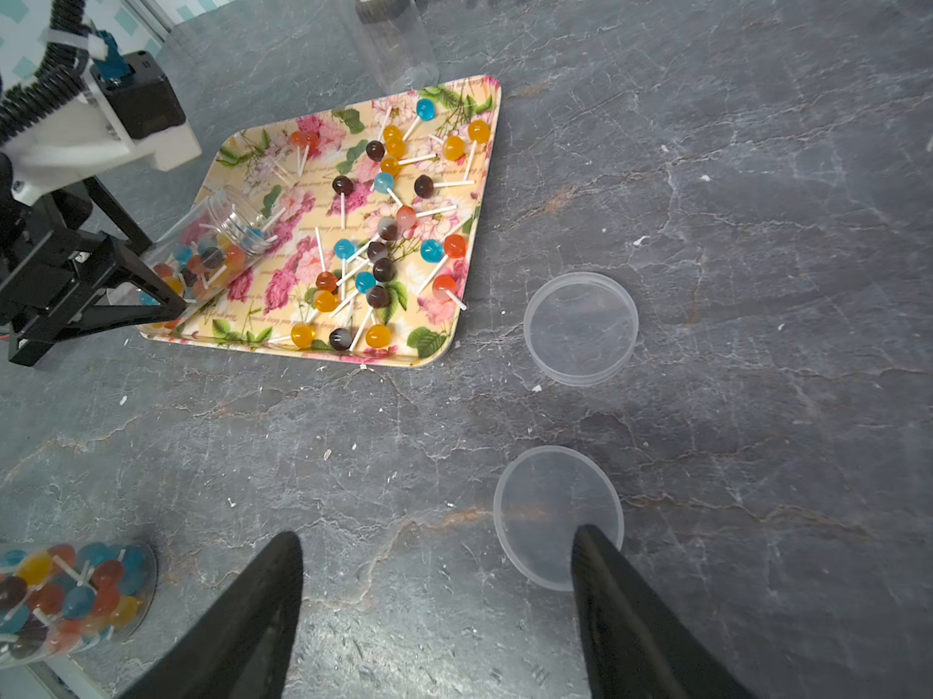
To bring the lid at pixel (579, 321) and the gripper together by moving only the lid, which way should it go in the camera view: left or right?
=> left
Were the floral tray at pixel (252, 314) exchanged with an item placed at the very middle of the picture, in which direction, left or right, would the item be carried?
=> left
